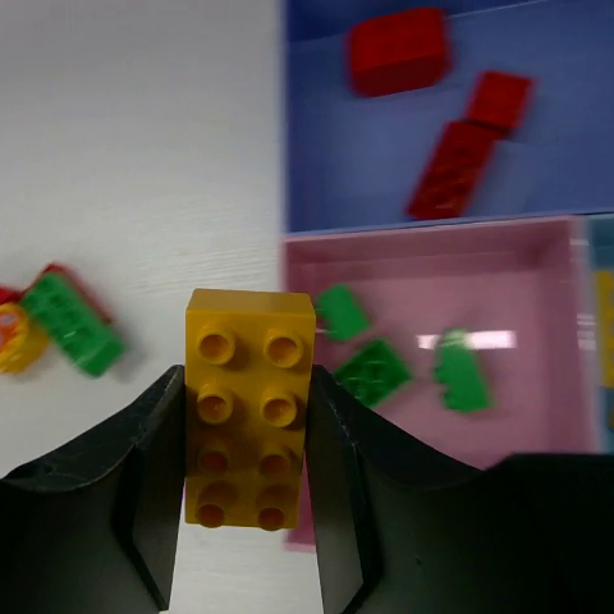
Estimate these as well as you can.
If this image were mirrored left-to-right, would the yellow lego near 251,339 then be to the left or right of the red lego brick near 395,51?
right

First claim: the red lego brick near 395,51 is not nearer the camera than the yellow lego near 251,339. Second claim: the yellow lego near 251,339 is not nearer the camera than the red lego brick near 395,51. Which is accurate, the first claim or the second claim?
the first claim

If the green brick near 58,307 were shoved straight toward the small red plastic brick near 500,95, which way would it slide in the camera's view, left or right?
right

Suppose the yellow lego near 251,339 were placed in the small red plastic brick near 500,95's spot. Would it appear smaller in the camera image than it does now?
yes

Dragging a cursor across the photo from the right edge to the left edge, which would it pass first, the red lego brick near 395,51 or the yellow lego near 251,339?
the red lego brick

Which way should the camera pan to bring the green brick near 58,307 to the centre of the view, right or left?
left

